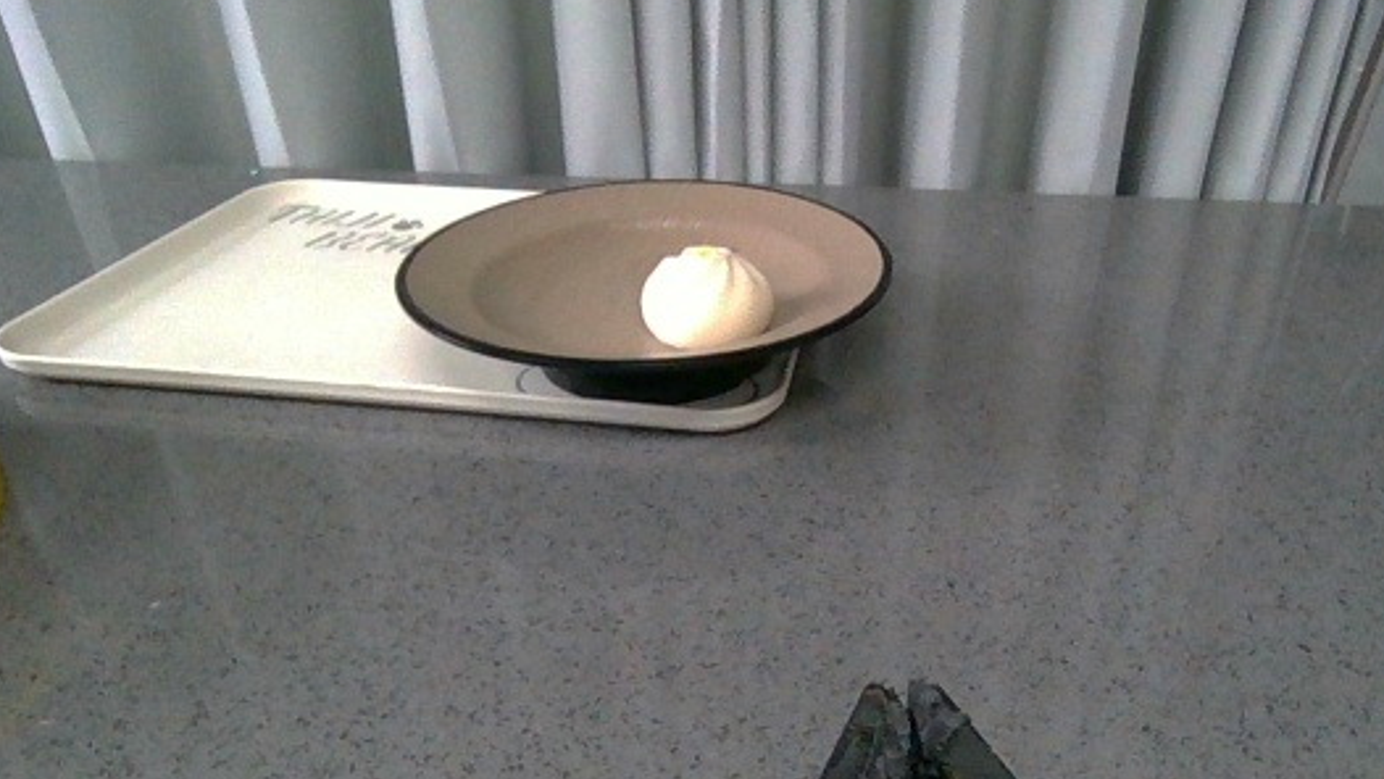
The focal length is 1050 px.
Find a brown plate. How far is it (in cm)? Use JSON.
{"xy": [532, 280], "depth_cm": 51.2}
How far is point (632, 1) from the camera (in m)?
0.692
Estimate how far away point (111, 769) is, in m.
0.290
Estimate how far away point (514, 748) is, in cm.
29.9
